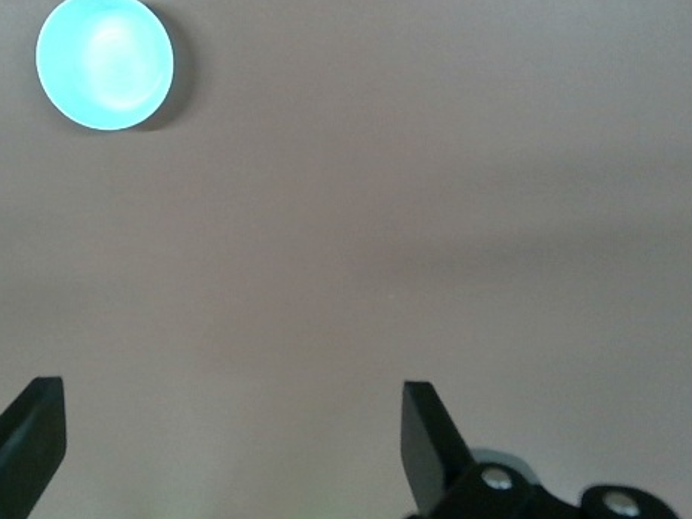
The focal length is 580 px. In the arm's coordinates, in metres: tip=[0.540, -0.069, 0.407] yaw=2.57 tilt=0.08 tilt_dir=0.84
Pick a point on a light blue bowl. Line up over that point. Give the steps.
Light blue bowl: pixel (105, 54)
Going straight down, the gripper lands at: (266, 164)
Gap right in the image ≈ -0.148 m
Gap up in the image ≈ 0.107 m
Image right, in the arm's axes = (cos(yaw), sin(yaw)) = (cos(2.57), sin(2.57)) = (-0.841, 0.541)
Image up, in the arm's axes = (-sin(yaw), cos(yaw)) = (-0.541, -0.841)
Move = gap right × image right + gap up × image up = -0.148 × (-0.841, 0.541) + 0.107 × (-0.541, -0.841) = (0.067, -0.170) m
New position = tip + move = (0.540, -0.069) + (0.067, -0.170) = (0.607, -0.239) m
Distance to move = √(0.067² + (-0.170)²) = 0.183 m
Already lined up (within 0.02 m)? 0.183 ≥ 0.02, so no
